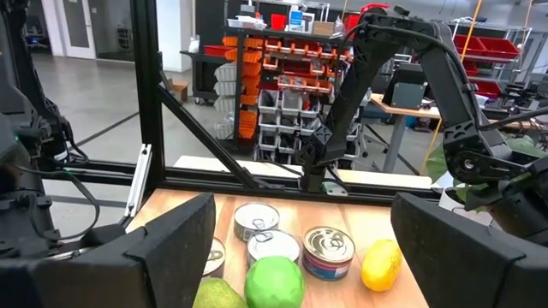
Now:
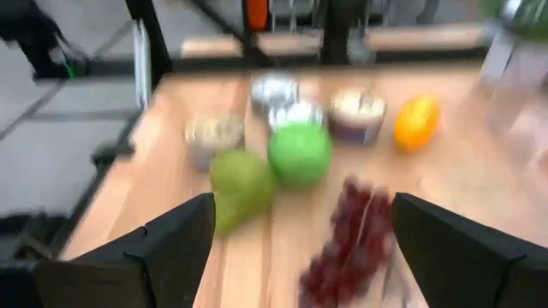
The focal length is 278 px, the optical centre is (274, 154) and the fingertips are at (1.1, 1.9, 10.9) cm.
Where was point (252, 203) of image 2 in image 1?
out of view
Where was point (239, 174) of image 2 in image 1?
[216, 307]
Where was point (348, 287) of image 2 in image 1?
out of view
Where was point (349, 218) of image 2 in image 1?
out of view
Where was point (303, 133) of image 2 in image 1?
[280, 269]
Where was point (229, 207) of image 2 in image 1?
out of view
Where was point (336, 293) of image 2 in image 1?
out of view
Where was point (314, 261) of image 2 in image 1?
out of view
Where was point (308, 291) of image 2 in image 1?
out of view
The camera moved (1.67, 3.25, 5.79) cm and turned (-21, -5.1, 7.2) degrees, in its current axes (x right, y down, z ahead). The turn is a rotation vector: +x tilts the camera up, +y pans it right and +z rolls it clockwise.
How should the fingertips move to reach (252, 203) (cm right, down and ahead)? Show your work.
Match in image 1: out of view, so can't triangulate
Estimated depth ~ 29.7 cm
Right of the camera = (x - centre x) * depth / focal length = (252 - 274) * 29.7 / 278 = -2.4 cm
Down from the camera = (y - centre y) * depth / focal length = (203 - 154) * 29.7 / 278 = 5.2 cm
From the fingertips = (right, down, depth) - fingertips = (-2.4, 5.2, 29.7) - (1.1, 1.9, 10.9) = (-3.5, 3.3, 18.8) cm
Would closing now pinch that exact spot? no
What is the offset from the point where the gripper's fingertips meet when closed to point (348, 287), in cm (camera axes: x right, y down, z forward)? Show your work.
Match in image 1: out of view, so can't triangulate
Estimated depth ~ 24.9 cm
Right of the camera = (x - centre x) * depth / focal length = (348 - 274) * 24.9 / 278 = 6.6 cm
Down from the camera = (y - centre y) * depth / focal length = (287 - 154) * 24.9 / 278 = 11.9 cm
From the fingertips = (right, down, depth) - fingertips = (6.6, 11.9, 24.9) - (1.1, 1.9, 10.9) = (5.5, 10.0, 14.0) cm
Would closing now pinch that exact spot? no
